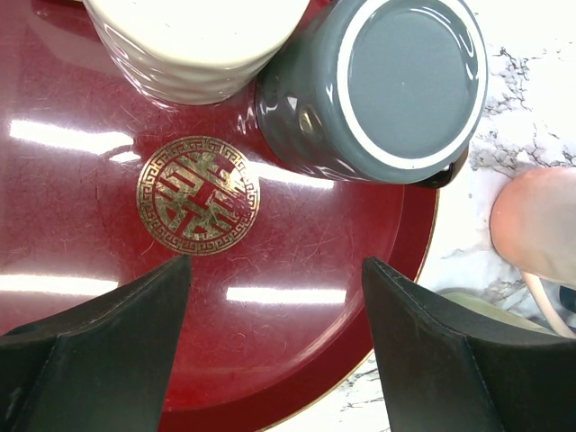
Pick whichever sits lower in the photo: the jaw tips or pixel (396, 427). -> Pixel (396, 427) is lower in the photo.
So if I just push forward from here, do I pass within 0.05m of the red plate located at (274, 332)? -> No
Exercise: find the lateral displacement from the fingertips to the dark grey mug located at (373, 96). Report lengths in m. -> Approximately 0.038m to the right.
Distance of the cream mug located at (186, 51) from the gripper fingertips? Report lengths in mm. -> Close to 86mm.
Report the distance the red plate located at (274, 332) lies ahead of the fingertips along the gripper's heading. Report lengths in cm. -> Still 1.3cm.
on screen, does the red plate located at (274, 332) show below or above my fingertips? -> The red plate located at (274, 332) appears below the fingertips in the image.
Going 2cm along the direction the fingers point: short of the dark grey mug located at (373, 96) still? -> Yes
